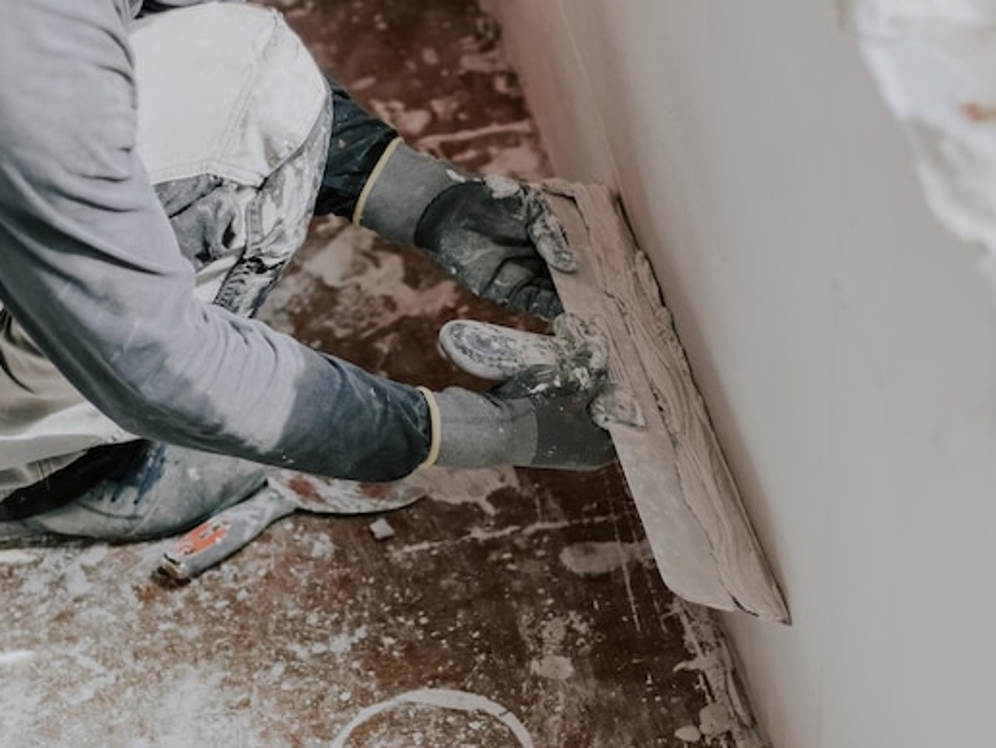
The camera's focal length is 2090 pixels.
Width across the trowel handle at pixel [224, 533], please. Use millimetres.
about 32 millimetres

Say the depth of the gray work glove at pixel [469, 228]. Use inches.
about 63.7 inches

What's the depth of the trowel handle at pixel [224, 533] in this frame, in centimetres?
about 164.1 centimetres

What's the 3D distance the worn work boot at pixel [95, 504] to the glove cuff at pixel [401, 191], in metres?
about 0.345 metres

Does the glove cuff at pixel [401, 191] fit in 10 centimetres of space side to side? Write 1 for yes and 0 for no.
1

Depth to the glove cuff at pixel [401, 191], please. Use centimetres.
about 165.2 centimetres

